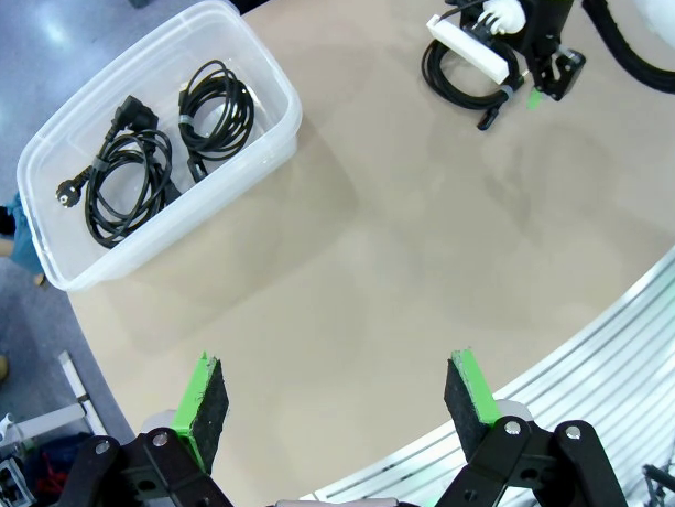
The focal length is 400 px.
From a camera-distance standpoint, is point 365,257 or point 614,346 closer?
point 365,257

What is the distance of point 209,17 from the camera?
14.95 inches

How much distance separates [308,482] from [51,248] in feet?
1.34

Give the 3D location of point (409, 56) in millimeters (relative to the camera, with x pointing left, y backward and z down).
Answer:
(-92, -469, -254)

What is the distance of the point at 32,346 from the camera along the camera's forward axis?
1.41m

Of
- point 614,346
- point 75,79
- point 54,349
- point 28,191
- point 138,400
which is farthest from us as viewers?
point 75,79

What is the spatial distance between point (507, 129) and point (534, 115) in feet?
0.16

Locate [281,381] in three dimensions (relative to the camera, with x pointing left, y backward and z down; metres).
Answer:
(0.065, -0.443, 0.148)

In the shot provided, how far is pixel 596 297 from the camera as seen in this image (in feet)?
1.38

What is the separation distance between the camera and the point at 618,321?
551mm

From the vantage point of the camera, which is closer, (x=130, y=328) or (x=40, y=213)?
(x=40, y=213)

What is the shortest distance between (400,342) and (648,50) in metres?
0.61

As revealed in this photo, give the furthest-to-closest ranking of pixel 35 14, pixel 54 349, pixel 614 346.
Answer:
pixel 35 14
pixel 54 349
pixel 614 346

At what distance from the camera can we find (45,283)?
1433 millimetres

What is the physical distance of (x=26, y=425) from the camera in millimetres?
977

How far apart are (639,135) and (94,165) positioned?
0.73 meters

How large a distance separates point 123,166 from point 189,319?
0.22m

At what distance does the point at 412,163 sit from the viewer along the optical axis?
45.4cm

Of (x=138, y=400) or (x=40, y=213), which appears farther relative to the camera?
(x=138, y=400)

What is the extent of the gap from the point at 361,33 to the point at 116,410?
1.58 meters

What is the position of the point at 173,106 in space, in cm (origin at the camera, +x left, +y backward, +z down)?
(21.3, -46.6, -19.2)

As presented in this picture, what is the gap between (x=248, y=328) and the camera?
1.480ft

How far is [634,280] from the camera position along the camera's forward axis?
41.7 centimetres
